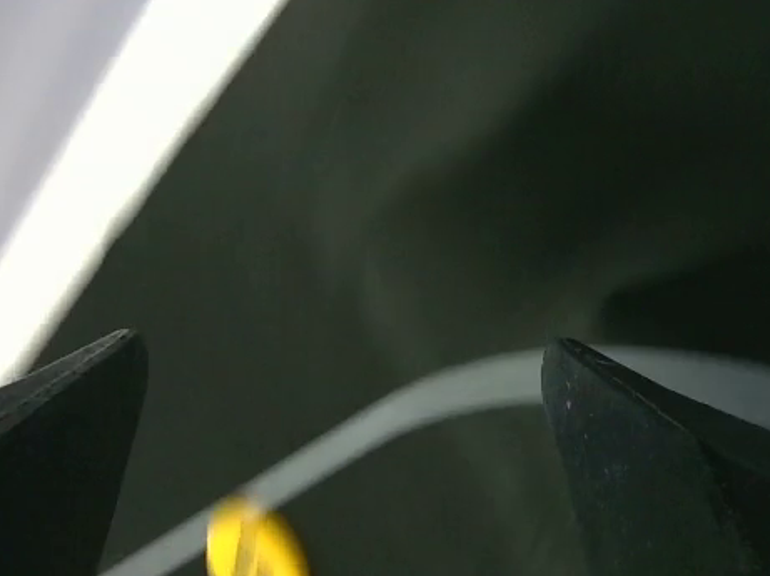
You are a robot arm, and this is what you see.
<question>Depth estimate for the yellow button, please.</question>
<answer>That's 26.0 centimeters.</answer>
